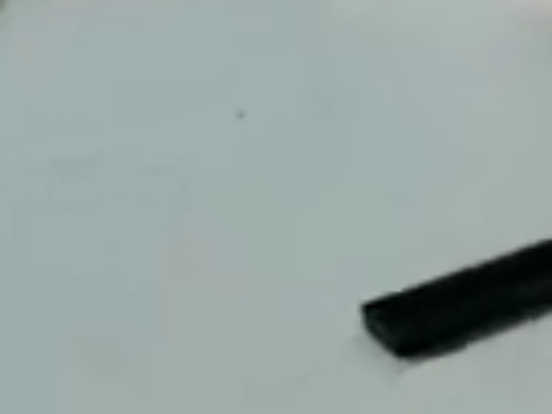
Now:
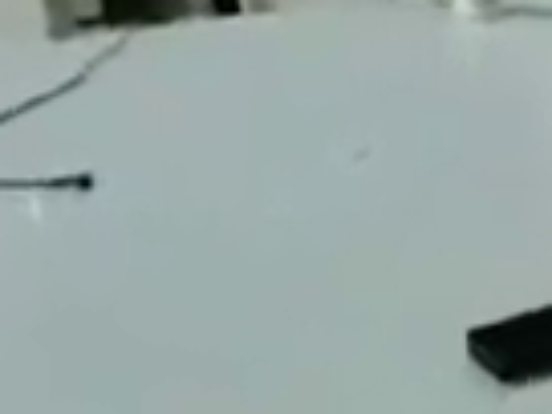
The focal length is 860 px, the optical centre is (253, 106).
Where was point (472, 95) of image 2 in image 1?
[363, 53]
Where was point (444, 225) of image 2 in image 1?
[337, 189]
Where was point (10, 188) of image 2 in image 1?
out of view
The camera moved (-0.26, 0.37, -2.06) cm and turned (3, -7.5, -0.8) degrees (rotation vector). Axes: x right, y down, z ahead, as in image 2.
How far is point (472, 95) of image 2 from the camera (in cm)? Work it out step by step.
Match in image 1: (363, 53)
Lens distortion: too large to triangulate
Depth by eye ≈ 76.7 cm
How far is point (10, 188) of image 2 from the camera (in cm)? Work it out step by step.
Match in image 1: out of view, so can't triangulate
Depth by eye ≈ 65.4 cm
